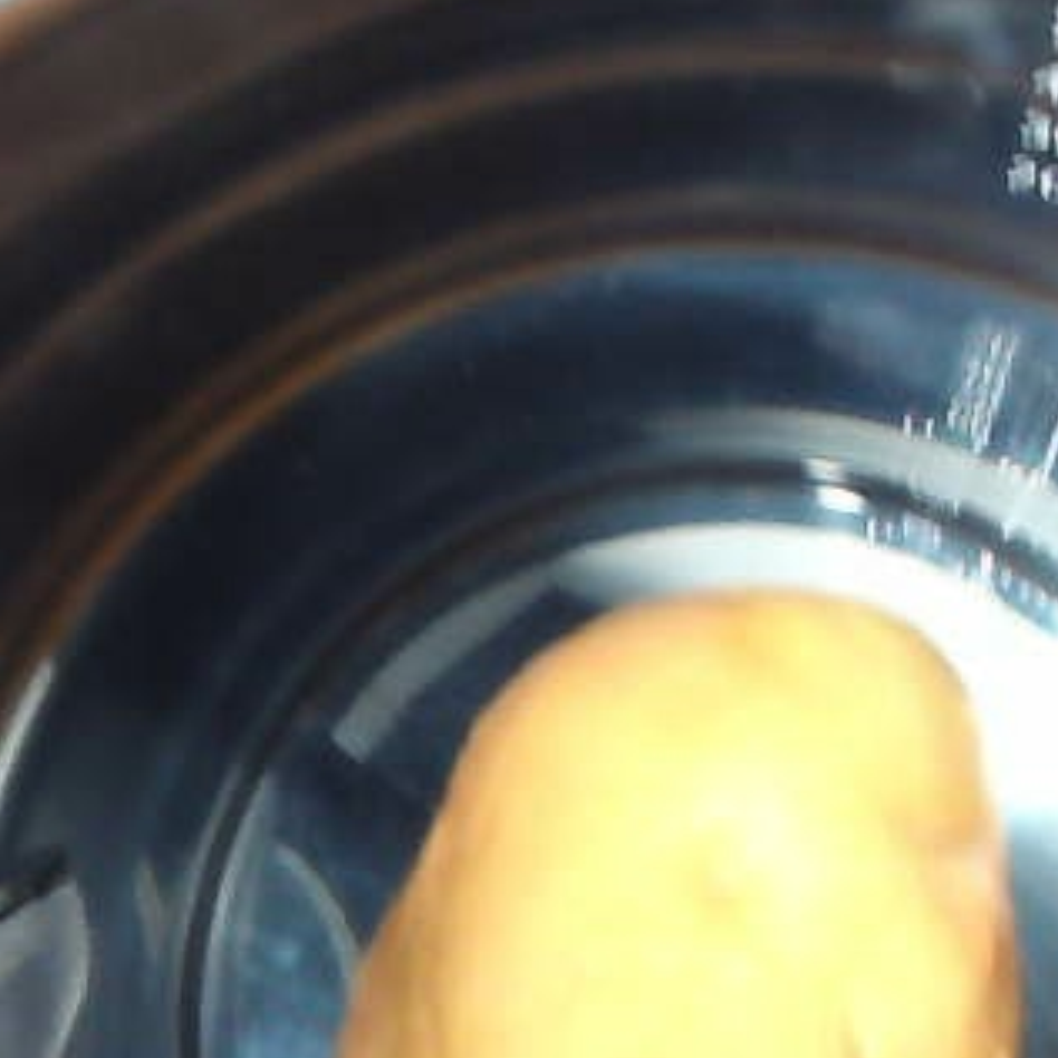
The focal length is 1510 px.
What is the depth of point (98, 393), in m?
0.155
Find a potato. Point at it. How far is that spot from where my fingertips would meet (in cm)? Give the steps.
Where the fingertips would meet: at (611, 889), depth ≈ 13.4 cm
Potato: at (688, 1002), depth ≈ 11.7 cm
Ahead = object depth - fingertip depth = 11.7 - 13.4 = -1.7 cm
Right of the fingertips ≈ 0.6 cm
Down from the fingertips ≈ 0.6 cm
Total distance = √(ahead² + right² + down²) = √((-1.7)² + 0.6² + 0.6²) = 1.9 cm
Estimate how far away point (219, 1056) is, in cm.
18.6
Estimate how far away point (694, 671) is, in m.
0.131
